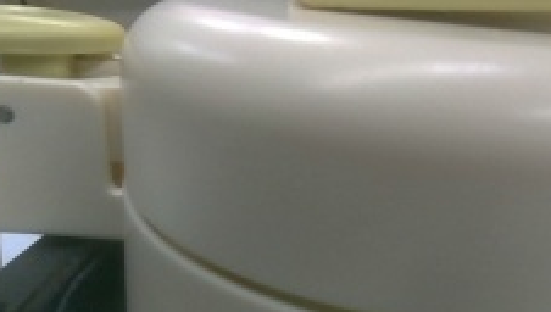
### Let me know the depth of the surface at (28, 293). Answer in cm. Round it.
6

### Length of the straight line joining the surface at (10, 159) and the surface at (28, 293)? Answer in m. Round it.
0.02

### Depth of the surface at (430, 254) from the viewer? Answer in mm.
43

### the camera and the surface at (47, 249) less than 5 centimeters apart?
no

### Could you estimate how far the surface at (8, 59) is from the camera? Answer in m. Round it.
0.07

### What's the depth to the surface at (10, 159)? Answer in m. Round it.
0.07

